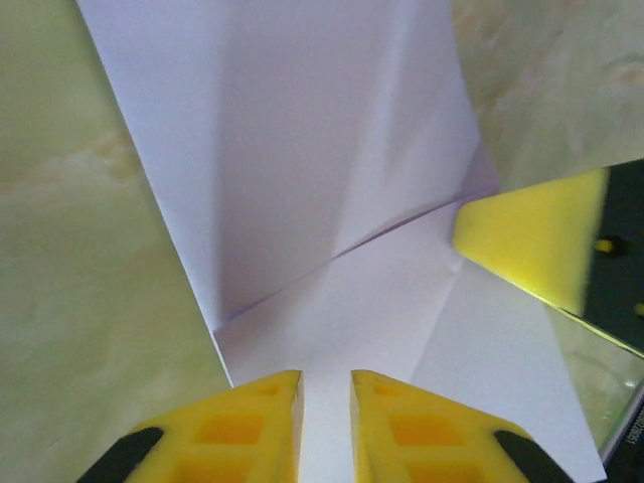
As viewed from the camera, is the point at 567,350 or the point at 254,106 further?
the point at 567,350

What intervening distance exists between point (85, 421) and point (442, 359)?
120 mm

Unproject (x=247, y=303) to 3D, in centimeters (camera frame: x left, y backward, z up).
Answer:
(1.9, -10.0, -1.6)

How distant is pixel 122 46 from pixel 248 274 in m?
0.056

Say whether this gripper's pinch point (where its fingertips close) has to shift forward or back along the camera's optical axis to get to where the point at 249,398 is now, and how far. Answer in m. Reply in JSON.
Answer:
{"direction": "back", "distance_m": 0.020}

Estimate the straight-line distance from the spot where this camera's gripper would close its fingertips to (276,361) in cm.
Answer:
1.8

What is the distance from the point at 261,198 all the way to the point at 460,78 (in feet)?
0.305

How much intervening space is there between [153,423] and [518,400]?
187 millimetres

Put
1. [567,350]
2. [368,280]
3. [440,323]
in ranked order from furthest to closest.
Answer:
[567,350], [440,323], [368,280]

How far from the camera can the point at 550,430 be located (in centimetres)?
22.3

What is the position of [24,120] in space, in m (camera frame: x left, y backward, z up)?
(0.053, -0.070, 0.022)

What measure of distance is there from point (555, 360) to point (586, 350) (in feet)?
0.139

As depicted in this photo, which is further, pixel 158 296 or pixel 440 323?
pixel 440 323

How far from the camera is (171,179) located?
3.40 inches

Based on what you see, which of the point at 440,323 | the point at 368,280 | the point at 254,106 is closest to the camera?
the point at 254,106

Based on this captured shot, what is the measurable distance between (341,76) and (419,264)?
0.221 ft

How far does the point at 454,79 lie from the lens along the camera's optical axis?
14.2cm

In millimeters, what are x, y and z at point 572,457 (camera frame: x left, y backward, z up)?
(-156, -245, -135)

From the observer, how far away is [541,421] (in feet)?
0.703

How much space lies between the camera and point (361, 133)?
11.8 cm

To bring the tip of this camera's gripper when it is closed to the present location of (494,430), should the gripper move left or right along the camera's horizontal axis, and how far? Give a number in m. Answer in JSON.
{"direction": "right", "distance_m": 0.027}

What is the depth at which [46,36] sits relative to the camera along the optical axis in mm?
71

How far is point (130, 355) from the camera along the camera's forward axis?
0.084m

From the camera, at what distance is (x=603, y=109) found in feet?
0.738

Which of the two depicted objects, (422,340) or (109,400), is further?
(422,340)

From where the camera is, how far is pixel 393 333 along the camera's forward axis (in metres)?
0.135

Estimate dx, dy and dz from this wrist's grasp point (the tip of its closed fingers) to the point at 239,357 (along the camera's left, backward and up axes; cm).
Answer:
(2.2, -0.5, 0.0)
